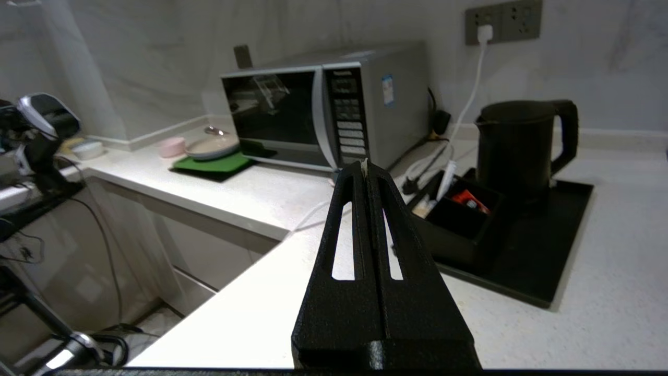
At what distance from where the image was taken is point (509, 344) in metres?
0.407

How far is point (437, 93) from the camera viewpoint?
976mm

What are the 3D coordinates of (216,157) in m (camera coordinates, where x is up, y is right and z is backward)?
(0.118, -0.383, -1.101)

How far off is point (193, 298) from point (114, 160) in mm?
646

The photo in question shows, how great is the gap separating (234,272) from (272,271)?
0.477 m

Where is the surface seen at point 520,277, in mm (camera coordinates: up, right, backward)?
(-119, 267, -489)

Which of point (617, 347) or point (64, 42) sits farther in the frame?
point (64, 42)

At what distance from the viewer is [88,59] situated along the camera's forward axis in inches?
50.60

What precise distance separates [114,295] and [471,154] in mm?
1598

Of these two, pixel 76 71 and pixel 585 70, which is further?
pixel 76 71

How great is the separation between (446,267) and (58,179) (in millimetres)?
1316

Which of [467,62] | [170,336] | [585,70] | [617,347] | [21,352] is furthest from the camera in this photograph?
[21,352]

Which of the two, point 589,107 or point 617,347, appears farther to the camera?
point 589,107

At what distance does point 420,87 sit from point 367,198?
89.9 centimetres

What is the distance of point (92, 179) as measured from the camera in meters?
1.370

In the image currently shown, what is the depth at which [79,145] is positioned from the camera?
1496mm

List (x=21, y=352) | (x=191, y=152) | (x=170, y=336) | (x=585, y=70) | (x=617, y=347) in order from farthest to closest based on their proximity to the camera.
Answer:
(x=21, y=352)
(x=191, y=152)
(x=585, y=70)
(x=170, y=336)
(x=617, y=347)

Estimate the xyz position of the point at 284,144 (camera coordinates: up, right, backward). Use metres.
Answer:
(0.134, -0.136, -0.918)

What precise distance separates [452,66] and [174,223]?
0.984m

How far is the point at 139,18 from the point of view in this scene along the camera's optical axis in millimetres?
1360

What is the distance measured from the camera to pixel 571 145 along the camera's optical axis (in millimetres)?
623

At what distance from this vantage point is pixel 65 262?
53.38 inches

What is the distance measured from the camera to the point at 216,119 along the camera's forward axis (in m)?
1.645
